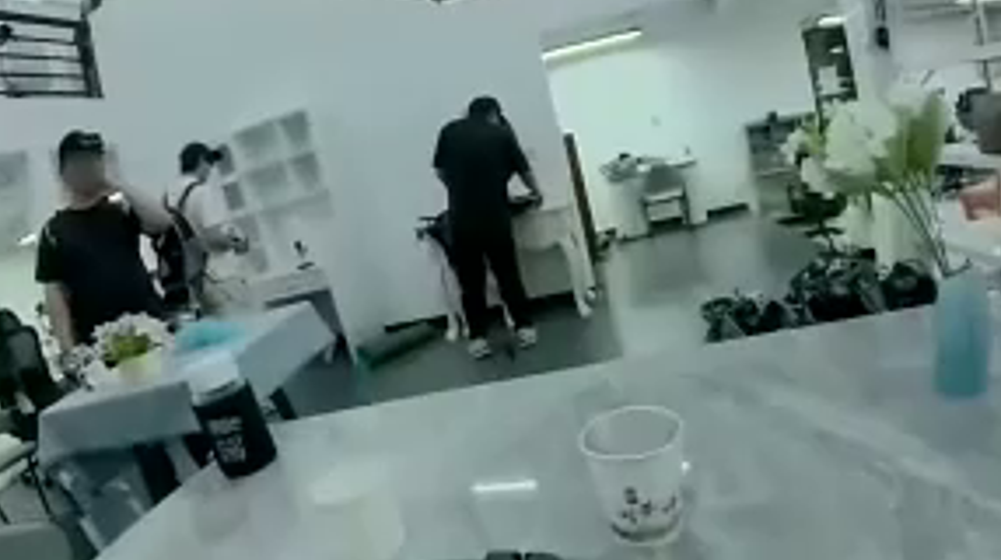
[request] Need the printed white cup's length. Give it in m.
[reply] 0.096 metres
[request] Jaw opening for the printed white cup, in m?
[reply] 0.067 metres
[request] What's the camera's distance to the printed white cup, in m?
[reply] 0.345 metres
